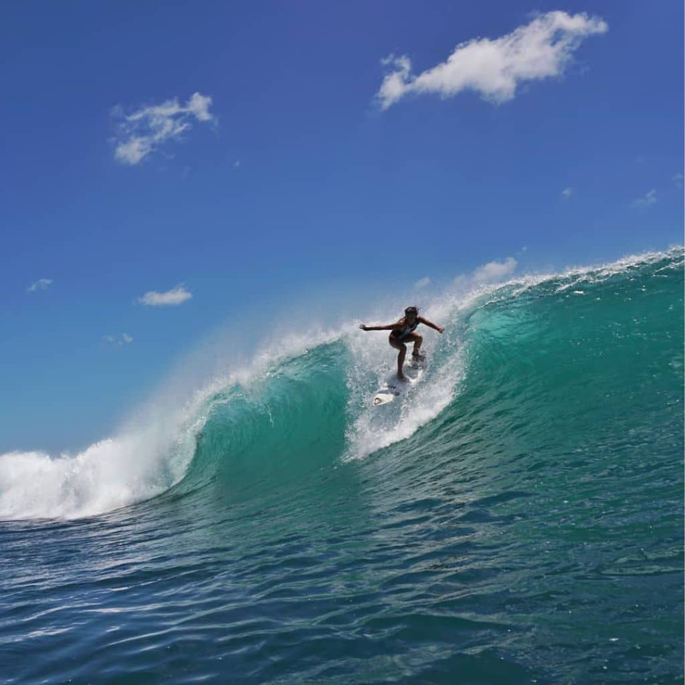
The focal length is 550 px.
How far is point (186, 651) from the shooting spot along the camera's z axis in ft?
12.6

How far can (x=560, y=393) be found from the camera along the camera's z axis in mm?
10469

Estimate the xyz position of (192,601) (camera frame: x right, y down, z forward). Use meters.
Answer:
(-1.36, 2.34, 4.96)

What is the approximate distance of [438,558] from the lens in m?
4.80

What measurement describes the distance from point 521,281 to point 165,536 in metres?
12.4

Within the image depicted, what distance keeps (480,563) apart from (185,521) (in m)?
6.50

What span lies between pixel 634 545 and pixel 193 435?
45.9ft

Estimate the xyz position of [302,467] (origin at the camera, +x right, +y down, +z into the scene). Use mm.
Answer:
(-824, 2583, 11383)

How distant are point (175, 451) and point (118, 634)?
11990 millimetres

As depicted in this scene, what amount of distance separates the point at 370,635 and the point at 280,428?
37.0 feet

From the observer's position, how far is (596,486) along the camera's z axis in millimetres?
5852

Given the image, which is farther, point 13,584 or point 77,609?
point 13,584

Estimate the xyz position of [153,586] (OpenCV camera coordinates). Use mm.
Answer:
(-1966, 2543, 5719)

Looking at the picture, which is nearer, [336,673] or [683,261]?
[336,673]

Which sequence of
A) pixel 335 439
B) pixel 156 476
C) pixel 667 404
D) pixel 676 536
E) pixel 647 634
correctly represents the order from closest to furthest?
pixel 647 634, pixel 676 536, pixel 667 404, pixel 335 439, pixel 156 476

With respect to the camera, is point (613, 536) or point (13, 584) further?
point (13, 584)

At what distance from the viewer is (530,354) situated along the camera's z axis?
43.3 feet

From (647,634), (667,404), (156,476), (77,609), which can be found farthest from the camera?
(156,476)

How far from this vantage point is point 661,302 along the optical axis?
43.8 ft

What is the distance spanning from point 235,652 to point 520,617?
191 cm

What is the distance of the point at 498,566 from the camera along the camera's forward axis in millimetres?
4402

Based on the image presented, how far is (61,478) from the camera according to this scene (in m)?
17.0

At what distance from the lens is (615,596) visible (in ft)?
11.7
